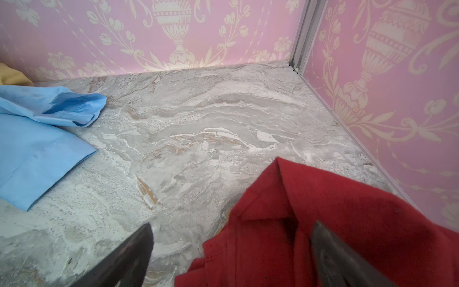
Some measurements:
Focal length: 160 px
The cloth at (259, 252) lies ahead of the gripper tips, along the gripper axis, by 1.9 cm.
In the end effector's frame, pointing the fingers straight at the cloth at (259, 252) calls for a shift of 2.5 cm right and 5.3 cm down.
